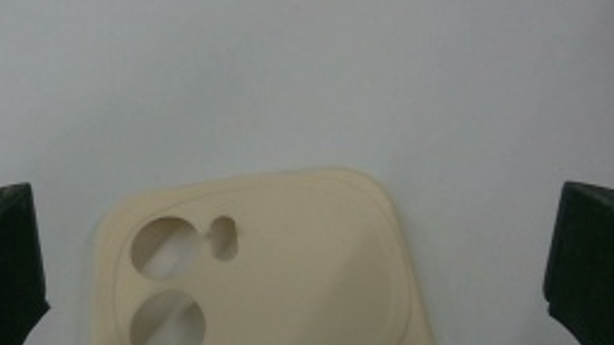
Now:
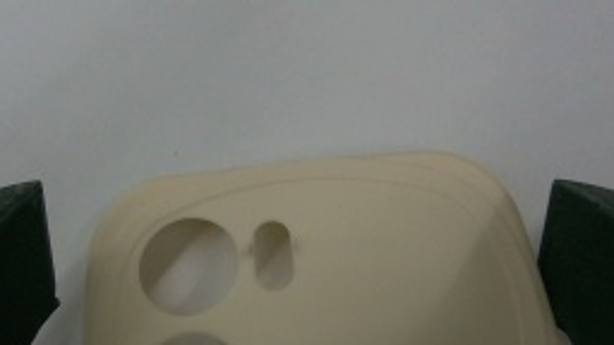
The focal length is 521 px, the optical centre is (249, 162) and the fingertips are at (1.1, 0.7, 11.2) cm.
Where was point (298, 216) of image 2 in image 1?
[242, 212]
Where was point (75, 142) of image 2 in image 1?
[84, 169]
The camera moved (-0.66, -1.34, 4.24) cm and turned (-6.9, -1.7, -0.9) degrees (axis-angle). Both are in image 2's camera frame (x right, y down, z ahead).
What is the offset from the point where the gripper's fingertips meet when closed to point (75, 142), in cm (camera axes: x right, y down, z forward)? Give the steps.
In image 1: (84, 169)
Lens distortion: small
Without the rotation = (84, 169) rotated by (6.9, 1.7, 0.9) degrees = (100, 104)
Parallax in y = 104 − 142 = -38 px
Pixels from centre = 104 − 162 = -58 px
Depth = (focal length × move down − pixels from centre × move ahead) ÷ parallax = (521 × (-1.34) − (-58) × 4.24) ÷ (-38) = (-698.14 − (-245.92)) ÷ (-38) = -452.22 ÷ (-38) = 11.9 cm
Right of the camera = (x − centre x) × depth ÷ focal length = (75 − 249) × 11.9 ÷ 521 = -4.0 cm
Down from the camera = (y − centre y) × depth ÷ focal length = (142 − 162) × 11.9 ÷ 521 = -0.5 cm
From the fingertips = (right, down, depth) − fingertips = (-4.0, -0.5, 11.9) − (1.1, 0.7, 11.2) = (-5.1, -1.2, 0.7) cm
Between the fingers? no
